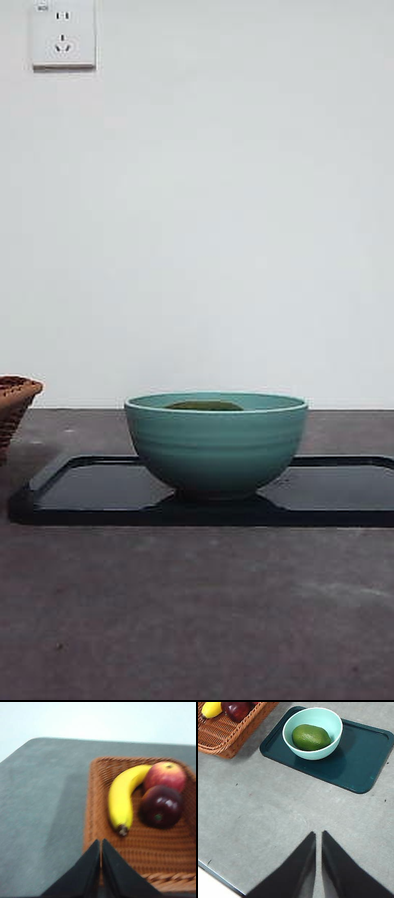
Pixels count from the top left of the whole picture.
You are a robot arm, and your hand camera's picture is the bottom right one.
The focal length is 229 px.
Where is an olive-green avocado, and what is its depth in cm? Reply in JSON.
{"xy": [311, 737], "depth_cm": 45.3}
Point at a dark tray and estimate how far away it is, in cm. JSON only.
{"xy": [364, 759], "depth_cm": 46.3}
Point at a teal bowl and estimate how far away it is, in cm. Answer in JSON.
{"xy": [312, 715], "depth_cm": 48.6}
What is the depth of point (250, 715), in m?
0.488
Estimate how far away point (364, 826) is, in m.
0.395
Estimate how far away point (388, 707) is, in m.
0.531
